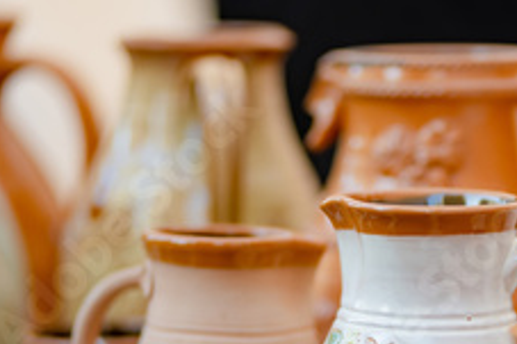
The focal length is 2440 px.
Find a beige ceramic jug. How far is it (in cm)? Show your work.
Pixel: (215, 297)
Edges: (80, 310), (310, 288)
Size in the image = sqrt((310 - 80)^2 + (310 - 288)^2) = 231 px
Real size ≈ 10.5 cm
Distance from the camera = focal length * real size / size in the image = 2440 * 10.5 / 231 = 110.9 cm
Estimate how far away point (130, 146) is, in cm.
138.7
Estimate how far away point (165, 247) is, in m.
1.097
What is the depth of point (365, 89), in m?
1.300
